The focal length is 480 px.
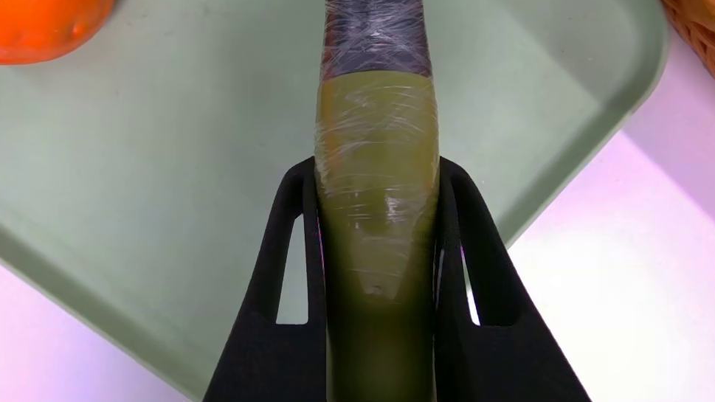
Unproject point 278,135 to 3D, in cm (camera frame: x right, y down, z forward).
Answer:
(-3.5, -2.9, 21.1)

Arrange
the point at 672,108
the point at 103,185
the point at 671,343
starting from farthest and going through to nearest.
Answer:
1. the point at 671,343
2. the point at 672,108
3. the point at 103,185

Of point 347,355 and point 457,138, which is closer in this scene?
point 347,355

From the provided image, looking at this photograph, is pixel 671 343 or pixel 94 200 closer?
pixel 94 200

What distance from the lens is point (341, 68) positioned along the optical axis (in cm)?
10.1

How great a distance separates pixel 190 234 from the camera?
21.5 cm

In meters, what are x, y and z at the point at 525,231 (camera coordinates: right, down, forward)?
(0.080, 0.015, 0.233)

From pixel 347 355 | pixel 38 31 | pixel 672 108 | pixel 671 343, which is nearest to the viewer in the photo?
pixel 347 355

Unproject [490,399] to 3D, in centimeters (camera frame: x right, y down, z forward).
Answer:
(1.8, 2.8, 6.8)

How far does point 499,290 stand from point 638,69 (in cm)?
18.1

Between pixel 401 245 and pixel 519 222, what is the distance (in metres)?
0.144

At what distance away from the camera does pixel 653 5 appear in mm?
209

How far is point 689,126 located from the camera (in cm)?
23.2

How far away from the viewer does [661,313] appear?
0.815 feet

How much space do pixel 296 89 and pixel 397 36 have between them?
11.4cm

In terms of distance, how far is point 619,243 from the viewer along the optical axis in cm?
23.9

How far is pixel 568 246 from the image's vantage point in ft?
0.777

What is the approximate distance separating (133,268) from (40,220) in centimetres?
4.6

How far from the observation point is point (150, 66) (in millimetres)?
199

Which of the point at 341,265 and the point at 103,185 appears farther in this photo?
the point at 103,185

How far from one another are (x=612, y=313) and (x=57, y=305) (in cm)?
27.0

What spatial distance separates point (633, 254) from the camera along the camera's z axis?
9.49 inches
